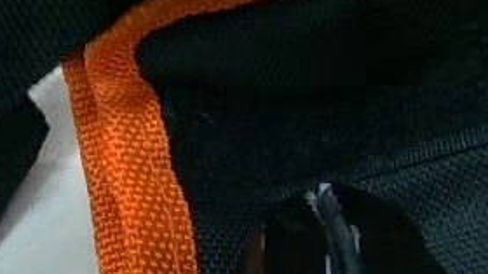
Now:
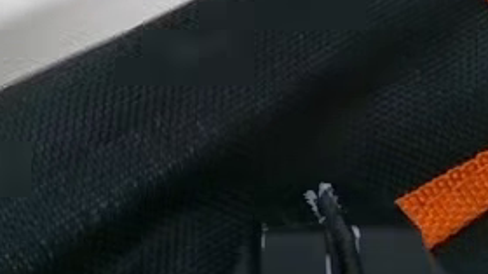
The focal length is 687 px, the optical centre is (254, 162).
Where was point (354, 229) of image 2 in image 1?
on the gripper
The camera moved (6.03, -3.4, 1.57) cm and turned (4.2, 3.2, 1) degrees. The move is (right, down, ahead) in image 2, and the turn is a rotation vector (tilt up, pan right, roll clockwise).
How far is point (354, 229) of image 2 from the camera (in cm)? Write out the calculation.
Match in image 1: it moves with the camera, so can't triangulate
Depth ≈ 7.7 cm
